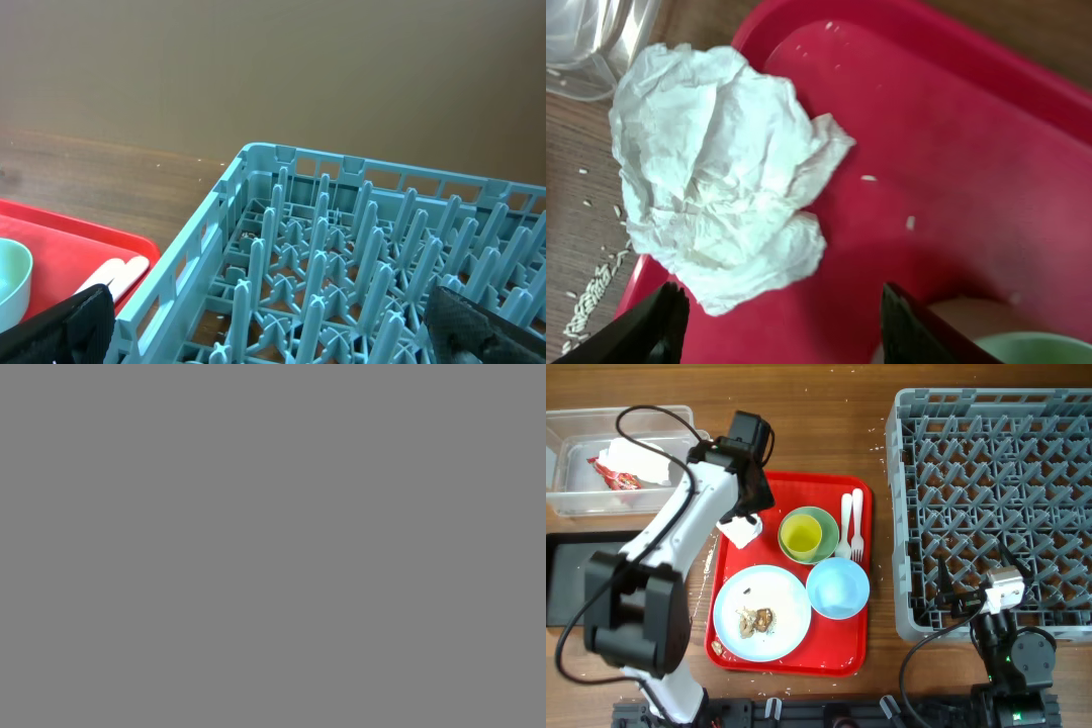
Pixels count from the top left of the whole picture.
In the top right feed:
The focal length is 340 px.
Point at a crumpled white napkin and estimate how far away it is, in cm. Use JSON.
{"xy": [719, 170], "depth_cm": 14.3}
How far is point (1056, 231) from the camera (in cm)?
17.1
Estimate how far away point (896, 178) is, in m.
0.165
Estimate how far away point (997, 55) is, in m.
0.140
